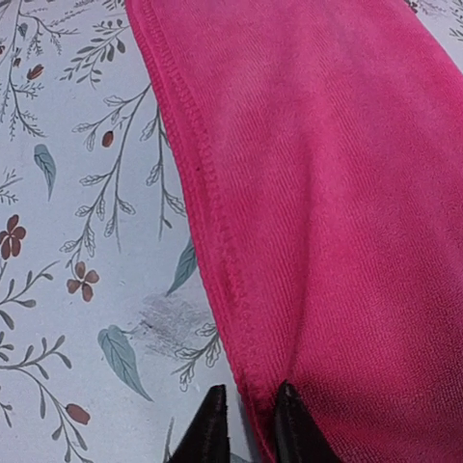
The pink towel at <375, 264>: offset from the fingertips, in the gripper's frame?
right: 4.3 cm; up: 3.0 cm; forward: 3.0 cm

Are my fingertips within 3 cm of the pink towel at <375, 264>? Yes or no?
no

